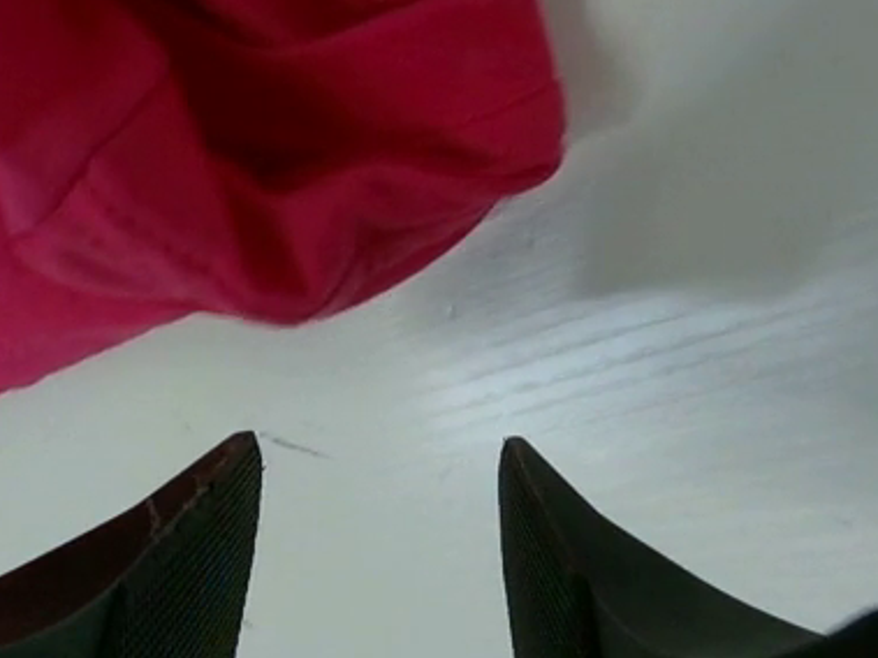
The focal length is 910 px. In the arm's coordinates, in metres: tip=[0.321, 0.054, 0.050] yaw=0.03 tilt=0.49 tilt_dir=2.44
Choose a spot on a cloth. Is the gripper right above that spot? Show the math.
Cloth: pixel (33, 79)
Where the gripper would land: (454, 346)
Gap right in the picture ≈ -0.055 m
Gap up in the picture ≈ 0.056 m
Picture right, in the arm's axes = (cos(yaw), sin(yaw)) = (cos(0.03), sin(0.03)) = (1.000, 0.030)
Picture up, in the arm's axes = (-sin(yaw), cos(yaw)) = (-0.030, 1.000)
Move = gap right × picture right + gap up × picture up = -0.055 × (1.000, 0.030) + 0.056 × (-0.030, 1.000) = (-0.057, 0.054) m
Goal = tip + move = (0.321, 0.054) + (-0.057, 0.054) = (0.264, 0.108) m
Distance to move = √((-0.057)² + 0.054²) = 0.079 m
Lined up (within 0.02 m)? 0.079 ≥ 0.02, so no
